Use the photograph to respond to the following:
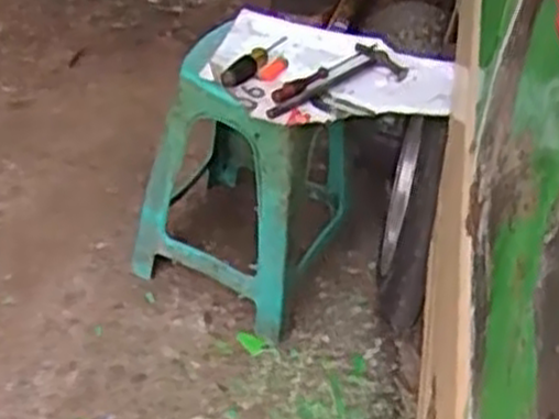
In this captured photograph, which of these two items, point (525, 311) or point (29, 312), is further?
point (29, 312)

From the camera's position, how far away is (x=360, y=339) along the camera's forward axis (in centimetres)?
163.2

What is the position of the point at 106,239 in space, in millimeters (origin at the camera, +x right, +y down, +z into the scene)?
(-339, 58, 1718)

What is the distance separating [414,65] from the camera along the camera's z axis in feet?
4.701

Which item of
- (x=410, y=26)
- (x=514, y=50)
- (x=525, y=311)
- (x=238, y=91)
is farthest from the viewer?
(x=410, y=26)

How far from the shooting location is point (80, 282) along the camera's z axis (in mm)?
1628

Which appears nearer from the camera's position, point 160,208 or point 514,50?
point 514,50

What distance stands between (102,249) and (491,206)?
40.08 inches

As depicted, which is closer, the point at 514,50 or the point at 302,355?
the point at 514,50

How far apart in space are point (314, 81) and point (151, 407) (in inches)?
23.61

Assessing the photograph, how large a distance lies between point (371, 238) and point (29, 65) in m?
0.986

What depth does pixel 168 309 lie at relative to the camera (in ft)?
5.325

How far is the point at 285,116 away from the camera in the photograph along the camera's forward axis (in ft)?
4.311

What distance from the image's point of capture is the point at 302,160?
139.3 centimetres

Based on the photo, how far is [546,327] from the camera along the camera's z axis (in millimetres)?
598

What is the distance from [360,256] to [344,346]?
0.679 feet

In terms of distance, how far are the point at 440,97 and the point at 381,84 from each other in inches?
4.08

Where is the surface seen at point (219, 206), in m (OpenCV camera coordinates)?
(-0.127, -0.007, 1.863)

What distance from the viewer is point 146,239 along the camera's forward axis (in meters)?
1.603

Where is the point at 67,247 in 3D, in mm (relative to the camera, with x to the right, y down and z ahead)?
(-418, 76, 1734)

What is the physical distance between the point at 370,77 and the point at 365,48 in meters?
0.060

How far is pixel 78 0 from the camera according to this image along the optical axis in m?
2.289

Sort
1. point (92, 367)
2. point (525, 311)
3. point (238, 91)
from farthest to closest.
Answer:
point (92, 367) > point (238, 91) > point (525, 311)
